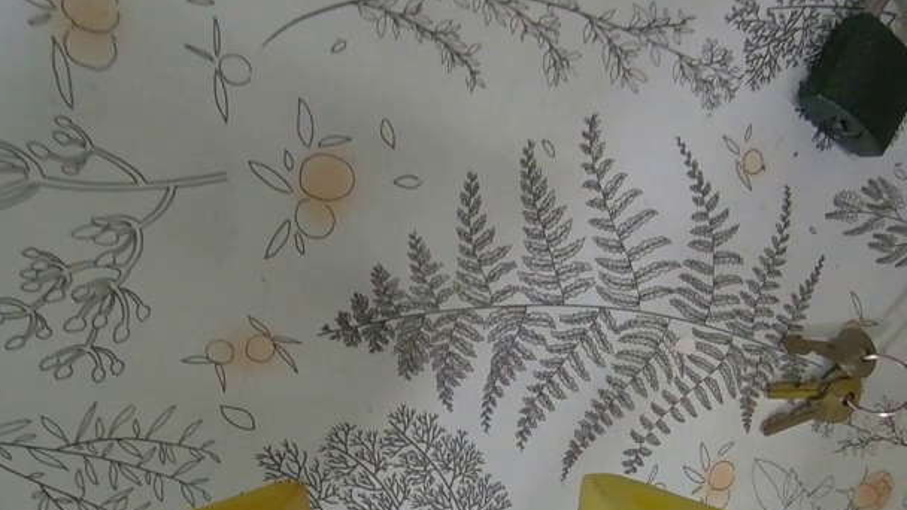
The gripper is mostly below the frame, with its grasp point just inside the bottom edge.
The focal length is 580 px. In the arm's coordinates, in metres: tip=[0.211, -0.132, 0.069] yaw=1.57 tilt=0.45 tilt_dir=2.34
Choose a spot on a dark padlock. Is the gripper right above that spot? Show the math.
Dark padlock: at (855, 85)
Where the gripper would land: (369, 399)
Gap right in the image ≈ 0.141 m
Gap up in the image ≈ 0.081 m
Image right, in the arm's axes = (cos(yaw), sin(yaw)) = (cos(1.57), sin(1.57)) = (0.001, 1.000)
Image up, in the arm's axes = (-sin(yaw), cos(yaw)) = (-1.000, 0.001)
Move = gap right × image right + gap up × image up = 0.141 × (0.001, 1.000) + 0.081 × (-1.000, 0.001) = (-0.081, 0.141) m
Target = tip + move = (0.211, -0.132) + (-0.081, 0.141) = (0.130, 0.009) m
Length of the move = √((-0.081)² + 0.141²) = 0.163 m
Lined up (within 0.02 m)? 0.163 ≥ 0.02, so no
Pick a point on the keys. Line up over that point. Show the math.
Keys: at (825, 386)
Where the gripper would land: (369, 399)
Gap right in the image ≈ 0.155 m
Gap up in the image ≈ -0.014 m (as if seen from straight overhead; perspective puts the point's pixel above the landing spot)
Image right, in the arm's axes = (cos(yaw), sin(yaw)) = (cos(1.57), sin(1.57)) = (0.001, 1.000)
Image up, in the arm's axes = (-sin(yaw), cos(yaw)) = (-1.000, 0.001)
Move = gap right × image right + gap up × image up = 0.155 × (0.001, 1.000) + (-0.014) × (-1.000, 0.001) = (0.014, 0.155) m
Target = tip + move = (0.211, -0.132) + (0.014, 0.155) = (0.225, 0.023) m
Length of the move = √(0.014² + 0.155²) = 0.156 m
Already lined up (within 0.02 m)? 0.156 ≥ 0.02, so no
